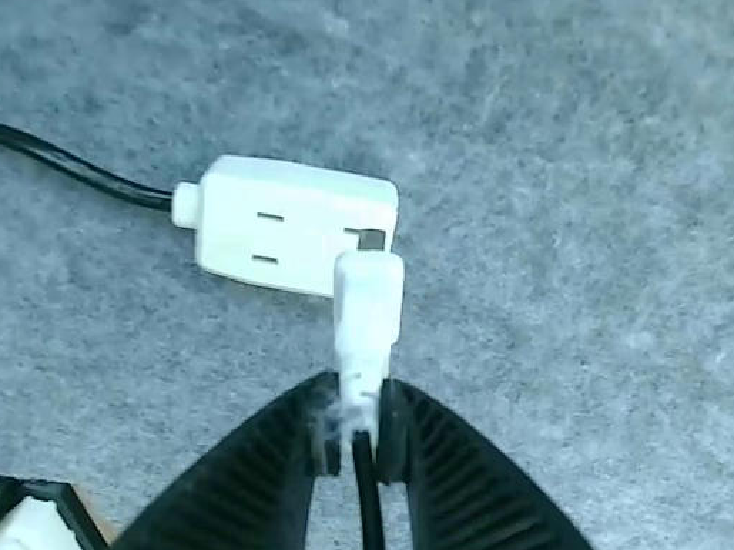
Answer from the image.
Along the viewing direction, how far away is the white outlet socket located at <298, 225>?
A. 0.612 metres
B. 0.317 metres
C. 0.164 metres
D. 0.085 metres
C
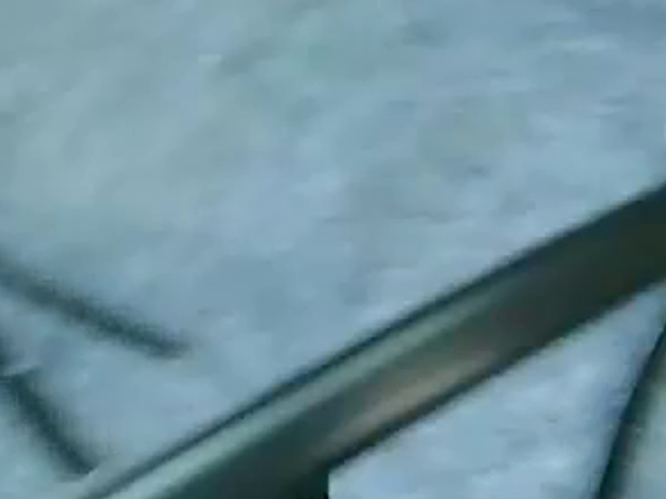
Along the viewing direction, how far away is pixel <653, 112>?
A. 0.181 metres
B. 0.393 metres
A
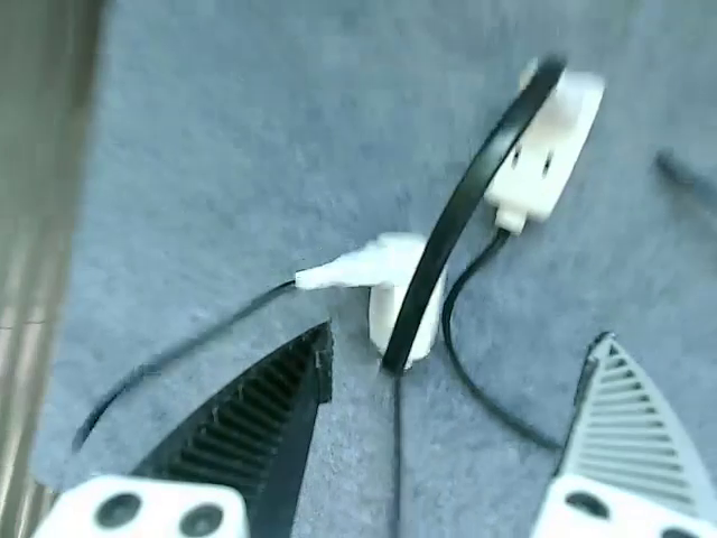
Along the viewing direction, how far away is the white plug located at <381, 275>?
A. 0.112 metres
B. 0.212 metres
B
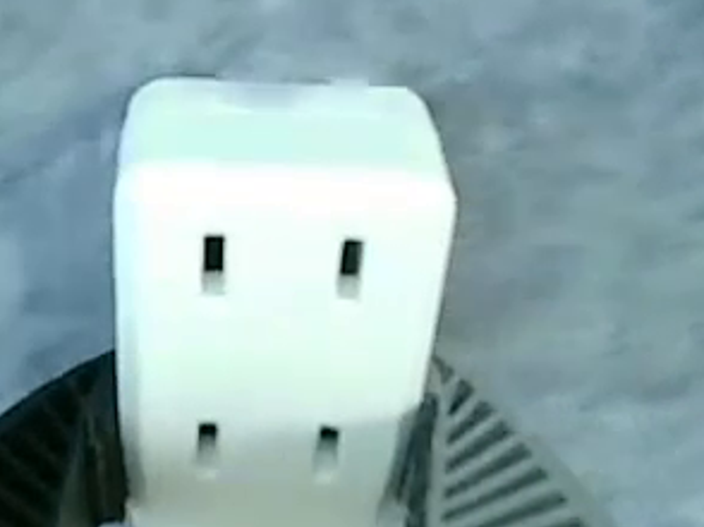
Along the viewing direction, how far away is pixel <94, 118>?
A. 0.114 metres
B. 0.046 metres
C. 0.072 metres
A
